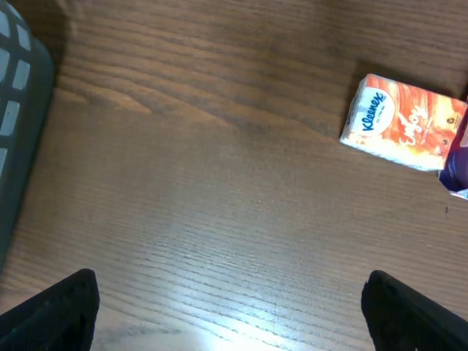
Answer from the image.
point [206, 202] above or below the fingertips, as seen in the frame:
above
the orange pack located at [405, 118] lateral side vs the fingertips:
right
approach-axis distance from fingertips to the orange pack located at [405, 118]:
6.0 in
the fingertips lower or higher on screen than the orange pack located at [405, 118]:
lower
